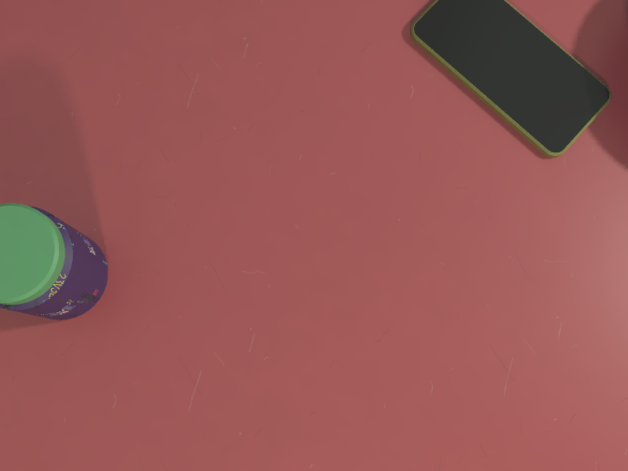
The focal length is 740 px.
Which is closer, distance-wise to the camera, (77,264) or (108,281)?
(77,264)

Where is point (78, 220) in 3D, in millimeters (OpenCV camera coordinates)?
(-176, -12, 559)

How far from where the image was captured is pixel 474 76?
22.69 inches

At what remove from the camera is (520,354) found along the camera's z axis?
21.47 inches

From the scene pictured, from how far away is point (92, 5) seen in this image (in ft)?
1.939

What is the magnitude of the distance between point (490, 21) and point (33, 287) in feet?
1.288

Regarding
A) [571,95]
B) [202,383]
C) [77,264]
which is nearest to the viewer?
[77,264]

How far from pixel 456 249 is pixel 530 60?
16.3 centimetres

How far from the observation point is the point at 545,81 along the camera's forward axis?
22.69 inches

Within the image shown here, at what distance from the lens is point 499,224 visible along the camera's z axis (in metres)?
0.563

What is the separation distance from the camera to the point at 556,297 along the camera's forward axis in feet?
1.816

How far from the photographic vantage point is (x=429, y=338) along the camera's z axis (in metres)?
0.547

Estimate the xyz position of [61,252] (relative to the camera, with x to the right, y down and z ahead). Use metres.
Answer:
(-0.152, 0.010, 0.449)

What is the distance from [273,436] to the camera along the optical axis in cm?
53.2

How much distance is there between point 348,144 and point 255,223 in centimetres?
9.5

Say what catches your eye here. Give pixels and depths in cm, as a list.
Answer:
- jar (31, 263): 44.1 cm
- phone (513, 69): 57.8 cm

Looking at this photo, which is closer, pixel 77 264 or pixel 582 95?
pixel 77 264

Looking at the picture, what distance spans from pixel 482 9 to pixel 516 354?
0.271 metres
